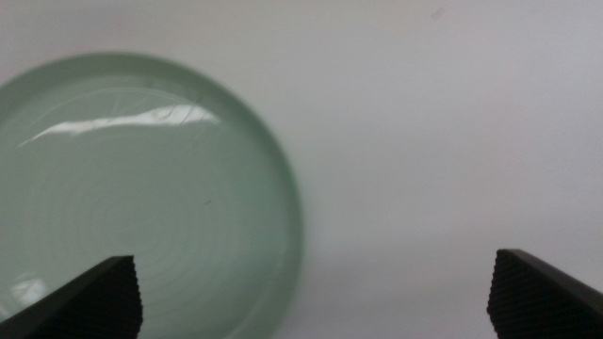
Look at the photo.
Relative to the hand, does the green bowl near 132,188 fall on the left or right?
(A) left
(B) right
(A) left
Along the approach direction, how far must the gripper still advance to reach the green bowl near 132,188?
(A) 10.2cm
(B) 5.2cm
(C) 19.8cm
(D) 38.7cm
(A) 10.2cm
